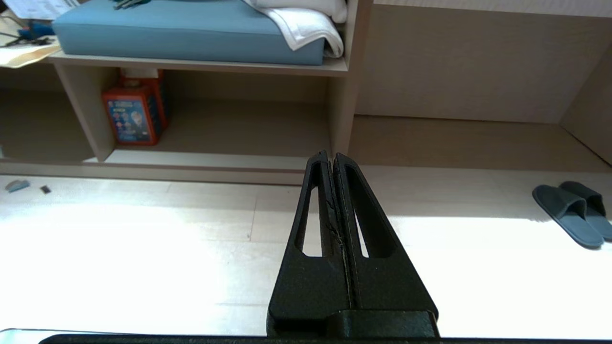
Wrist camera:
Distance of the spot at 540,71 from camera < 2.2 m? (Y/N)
Y
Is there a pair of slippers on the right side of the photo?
Yes, there is.
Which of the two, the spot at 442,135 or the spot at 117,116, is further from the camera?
the spot at 442,135
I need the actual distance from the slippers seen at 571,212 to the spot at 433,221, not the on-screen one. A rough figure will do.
0.49 m
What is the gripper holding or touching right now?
Nothing, its jaws look empty.
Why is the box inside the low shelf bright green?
The box inside the low shelf is actually red, not green.
